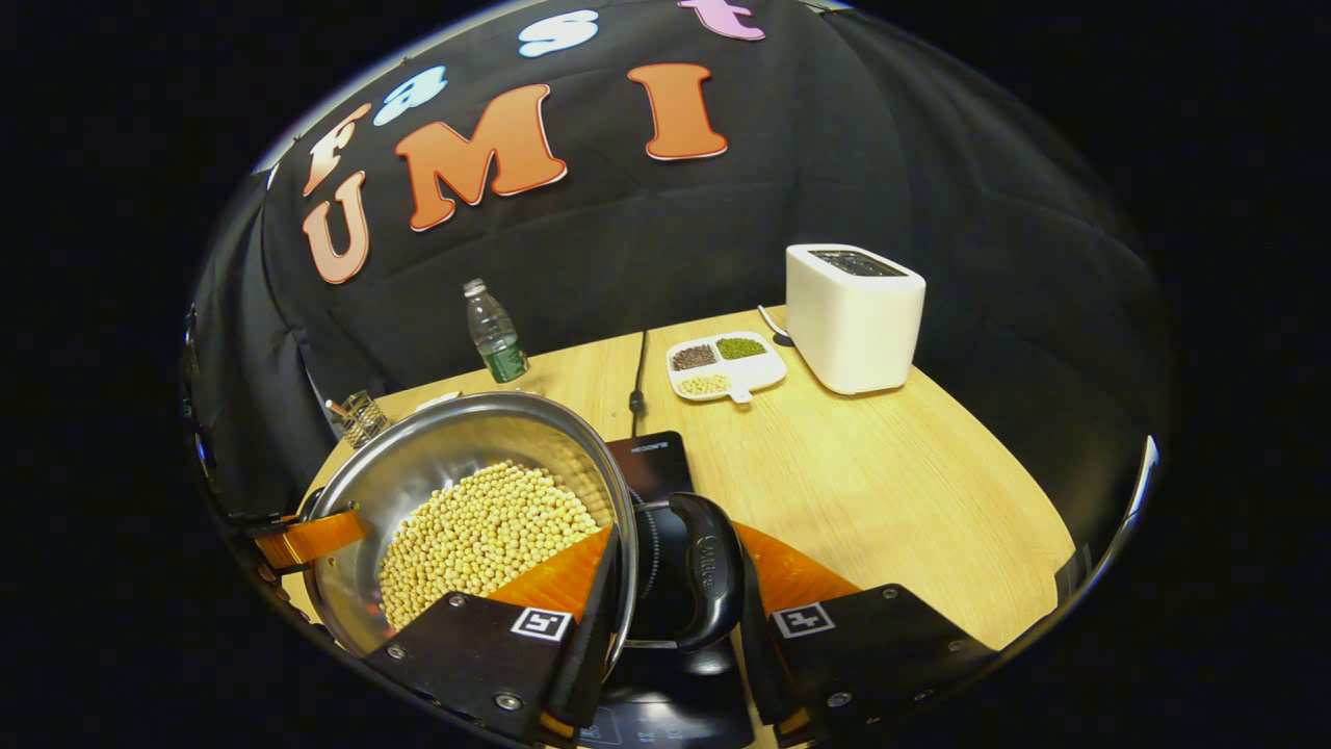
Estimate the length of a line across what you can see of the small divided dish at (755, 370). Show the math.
Actual size ≈ 15.6 cm
Edge pixels: (669, 379), (781, 359)
Apparent size = √((781 - 669)² + (379 - 359)²) = 114 px
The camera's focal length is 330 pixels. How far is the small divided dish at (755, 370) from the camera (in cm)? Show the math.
Distance = focal length · actual size / apparent size = 330 · 15.6 / 114 = 45.2 cm
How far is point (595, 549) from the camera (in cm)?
11.3
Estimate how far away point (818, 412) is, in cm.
35.2
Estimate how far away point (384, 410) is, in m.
0.610
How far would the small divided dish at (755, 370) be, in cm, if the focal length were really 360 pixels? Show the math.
Distance = focal length · actual size / apparent size = 360 · 15.6 / 114 = 49.3 cm
